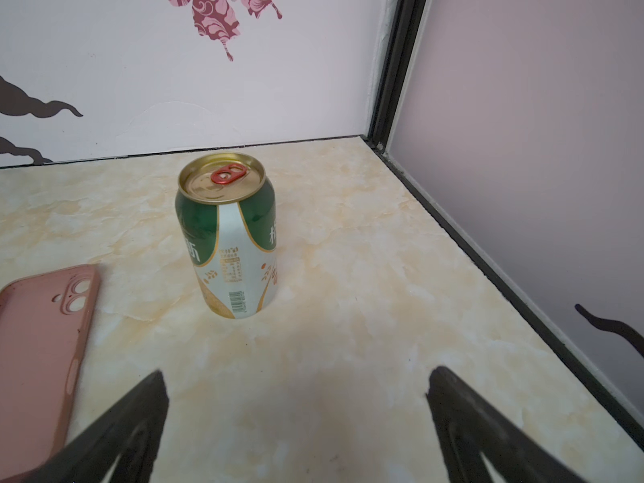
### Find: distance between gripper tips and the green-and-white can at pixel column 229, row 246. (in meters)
0.096

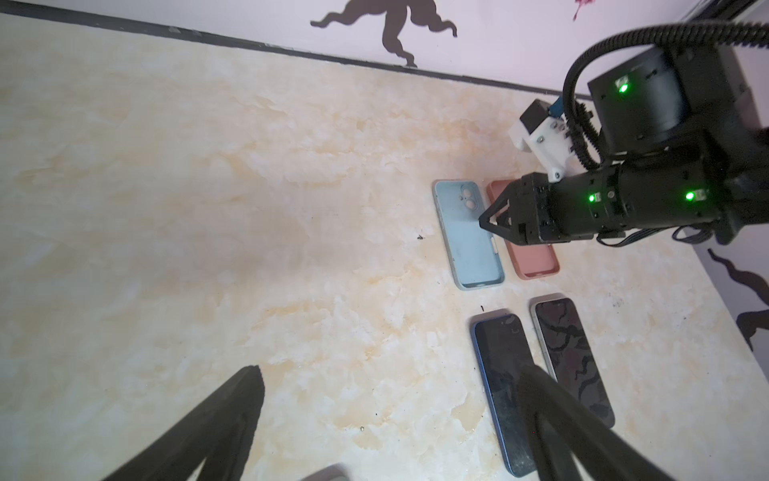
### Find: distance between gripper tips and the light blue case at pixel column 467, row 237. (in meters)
0.307

